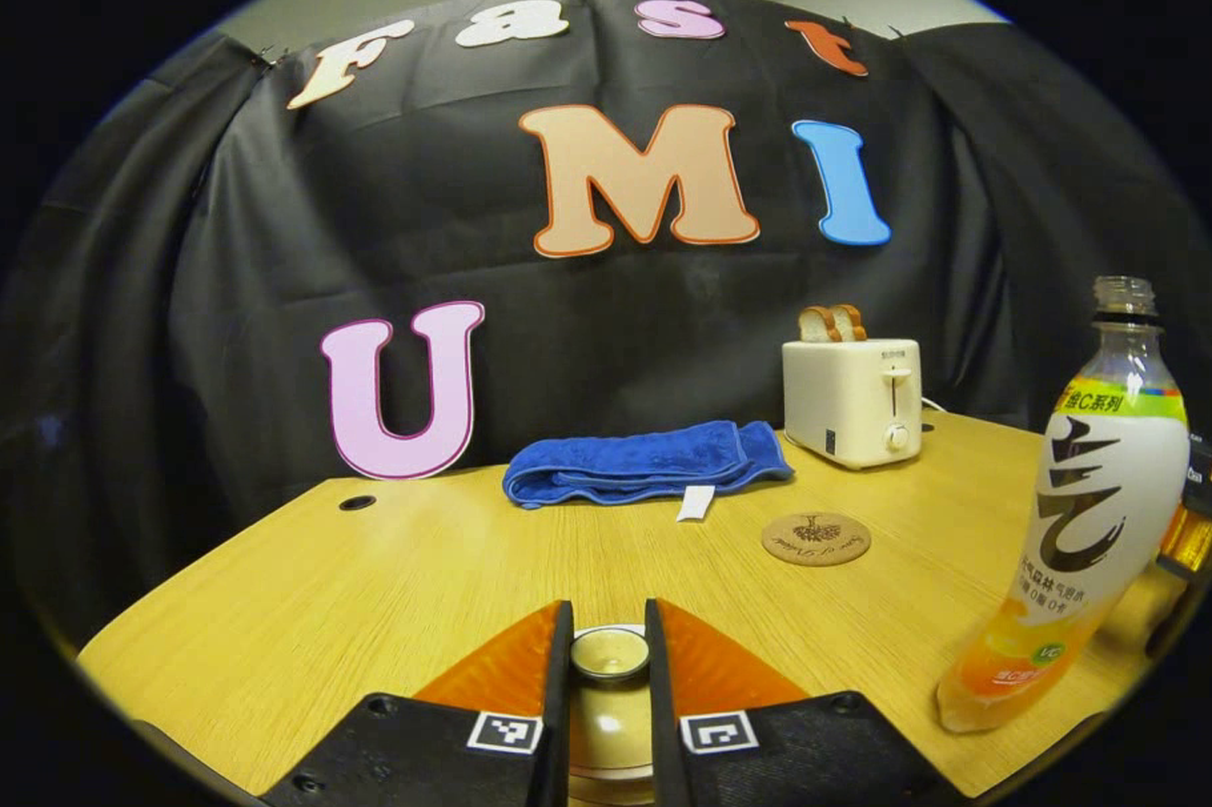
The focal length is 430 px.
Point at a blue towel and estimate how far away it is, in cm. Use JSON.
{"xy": [642, 461], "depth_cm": 49.1}
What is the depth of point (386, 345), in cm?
56.8
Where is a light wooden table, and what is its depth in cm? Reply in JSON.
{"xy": [400, 583], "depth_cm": 29.4}
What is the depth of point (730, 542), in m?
0.334
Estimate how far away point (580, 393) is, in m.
0.620
